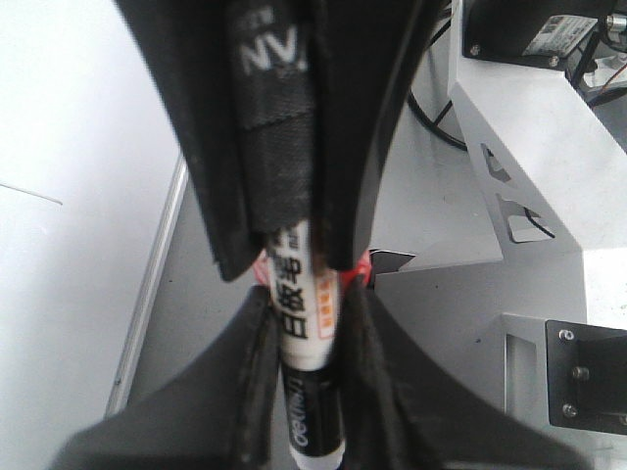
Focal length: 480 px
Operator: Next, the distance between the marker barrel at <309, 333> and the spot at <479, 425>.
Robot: Approximately 4.4 cm
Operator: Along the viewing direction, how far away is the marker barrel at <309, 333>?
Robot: Approximately 10.2 cm
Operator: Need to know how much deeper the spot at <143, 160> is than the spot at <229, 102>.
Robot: Approximately 33.9 cm
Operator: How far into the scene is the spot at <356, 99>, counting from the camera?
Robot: Approximately 7.5 cm
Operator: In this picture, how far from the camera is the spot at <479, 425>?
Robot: Approximately 6.4 cm
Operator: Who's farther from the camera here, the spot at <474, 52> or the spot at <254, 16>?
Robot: The spot at <474, 52>
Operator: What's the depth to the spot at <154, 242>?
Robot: Approximately 42.8 cm
